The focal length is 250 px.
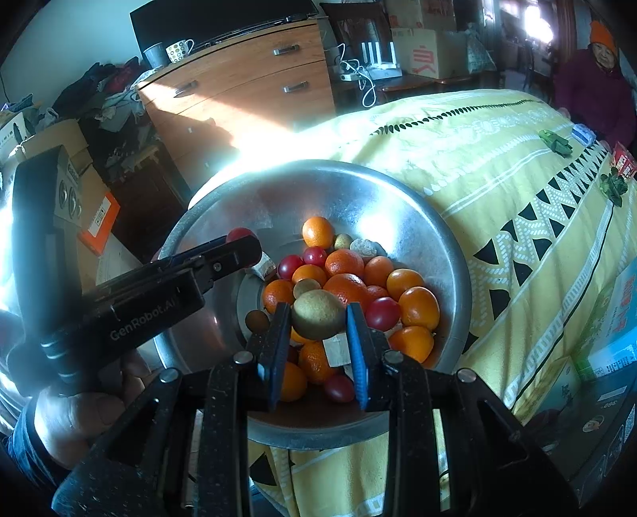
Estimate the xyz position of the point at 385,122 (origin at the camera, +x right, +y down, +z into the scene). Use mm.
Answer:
(152, -277, 451)

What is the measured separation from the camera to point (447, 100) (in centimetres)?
50.7

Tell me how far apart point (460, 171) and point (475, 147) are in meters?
0.107

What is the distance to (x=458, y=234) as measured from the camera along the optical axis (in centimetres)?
27.2

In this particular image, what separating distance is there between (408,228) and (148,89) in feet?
3.244

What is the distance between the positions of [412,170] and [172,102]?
888mm

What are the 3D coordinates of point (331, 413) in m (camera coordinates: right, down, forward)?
(0.012, 0.115, 0.149)

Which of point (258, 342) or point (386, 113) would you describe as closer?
point (258, 342)

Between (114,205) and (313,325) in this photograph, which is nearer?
(313,325)

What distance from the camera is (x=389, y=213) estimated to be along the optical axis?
0.846ft

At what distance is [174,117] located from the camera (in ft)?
2.412

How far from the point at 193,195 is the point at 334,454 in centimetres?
111.3

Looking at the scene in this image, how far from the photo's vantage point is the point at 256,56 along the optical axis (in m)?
0.700

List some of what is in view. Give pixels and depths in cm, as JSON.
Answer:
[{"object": "brown-green kiwi", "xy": [319, 314], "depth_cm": 10.4}, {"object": "large steel bowl", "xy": [429, 223], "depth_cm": 22.1}]

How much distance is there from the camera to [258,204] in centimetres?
27.1

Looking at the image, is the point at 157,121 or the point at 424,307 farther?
the point at 157,121

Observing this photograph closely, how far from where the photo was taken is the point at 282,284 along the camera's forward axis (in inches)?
9.04

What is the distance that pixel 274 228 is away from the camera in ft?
0.943
